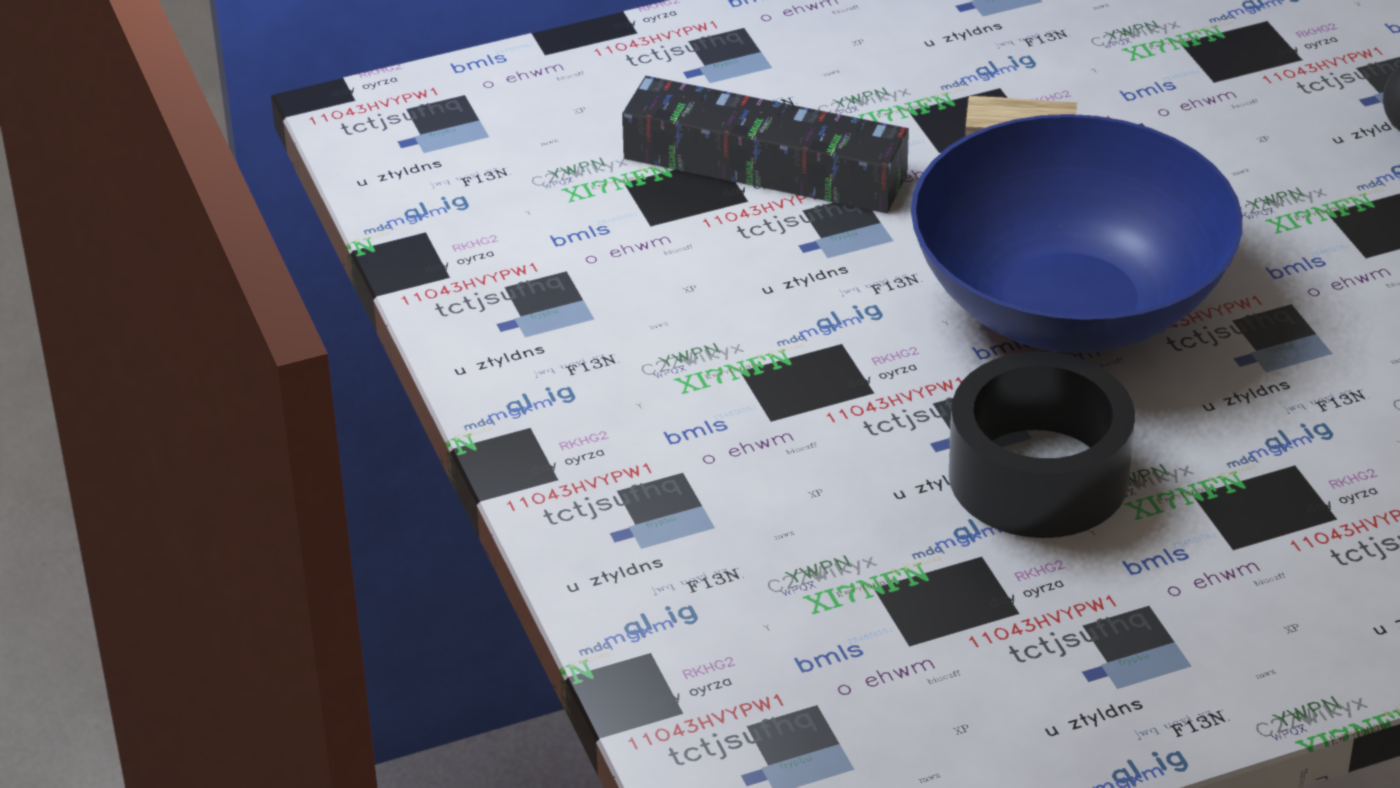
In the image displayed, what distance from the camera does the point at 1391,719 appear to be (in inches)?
68.39

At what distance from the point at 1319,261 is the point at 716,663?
0.487 metres

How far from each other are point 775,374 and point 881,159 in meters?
0.172

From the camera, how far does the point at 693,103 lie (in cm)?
208.3

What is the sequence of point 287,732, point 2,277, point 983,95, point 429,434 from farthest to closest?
1. point 2,277
2. point 983,95
3. point 429,434
4. point 287,732

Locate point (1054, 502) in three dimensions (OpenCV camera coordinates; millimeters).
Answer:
(191, 59, 1824)

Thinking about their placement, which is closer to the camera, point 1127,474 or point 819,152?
point 1127,474

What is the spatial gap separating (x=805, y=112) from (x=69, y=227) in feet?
1.528

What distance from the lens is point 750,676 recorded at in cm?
176.7

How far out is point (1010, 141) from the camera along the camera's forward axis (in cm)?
201.9

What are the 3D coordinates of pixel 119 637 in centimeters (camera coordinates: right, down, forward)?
(-38.4, 16.1, 223.8)

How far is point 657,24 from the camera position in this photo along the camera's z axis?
87.01 inches

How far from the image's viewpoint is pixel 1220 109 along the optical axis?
6.993 ft

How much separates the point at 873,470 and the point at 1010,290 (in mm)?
174

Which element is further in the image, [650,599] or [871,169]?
[871,169]

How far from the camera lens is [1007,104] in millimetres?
2071

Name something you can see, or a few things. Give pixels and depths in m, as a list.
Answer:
- box (766, 143): 2.053 m

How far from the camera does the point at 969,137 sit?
2005 mm
